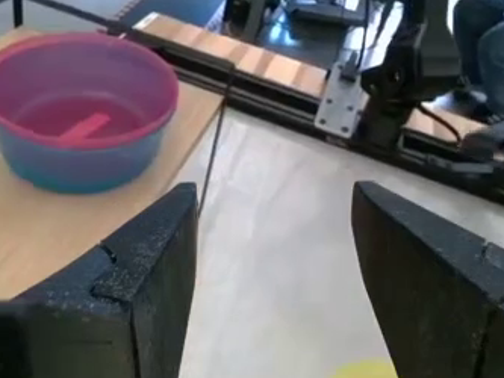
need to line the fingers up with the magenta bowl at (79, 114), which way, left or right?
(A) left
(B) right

A

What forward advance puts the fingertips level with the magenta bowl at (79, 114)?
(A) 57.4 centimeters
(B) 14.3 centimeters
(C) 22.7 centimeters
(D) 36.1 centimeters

C

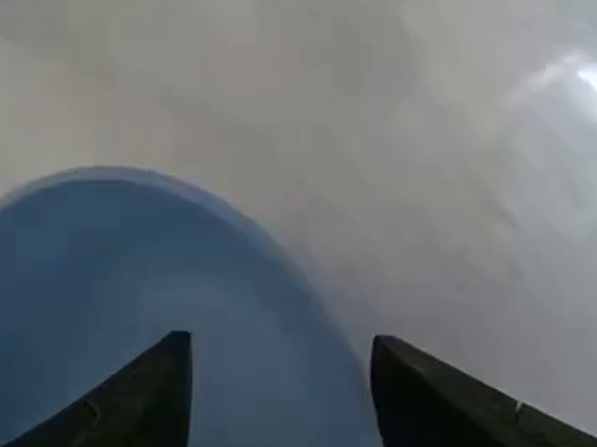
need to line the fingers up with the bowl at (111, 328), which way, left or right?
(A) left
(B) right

A

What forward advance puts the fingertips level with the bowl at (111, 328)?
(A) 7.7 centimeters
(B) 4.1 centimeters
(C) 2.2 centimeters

A

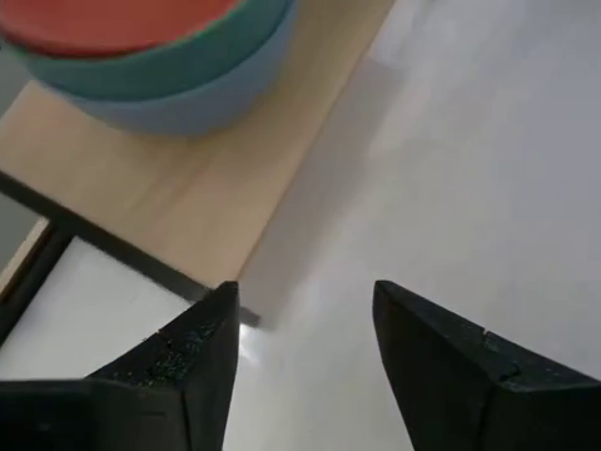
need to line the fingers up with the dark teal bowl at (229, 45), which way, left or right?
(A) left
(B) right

A

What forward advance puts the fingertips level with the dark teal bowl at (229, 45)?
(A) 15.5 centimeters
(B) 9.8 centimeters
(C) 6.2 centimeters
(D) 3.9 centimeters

B

